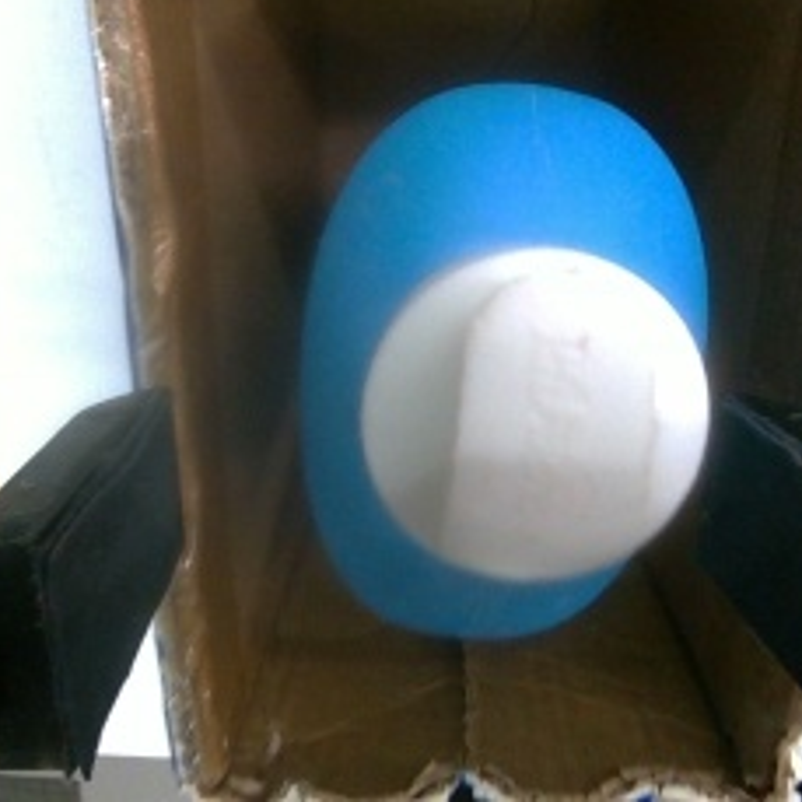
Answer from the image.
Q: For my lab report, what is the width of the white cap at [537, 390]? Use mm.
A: 30 mm
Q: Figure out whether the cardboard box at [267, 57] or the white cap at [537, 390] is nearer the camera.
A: the white cap
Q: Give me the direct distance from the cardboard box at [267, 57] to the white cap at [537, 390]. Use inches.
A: 5.2 in
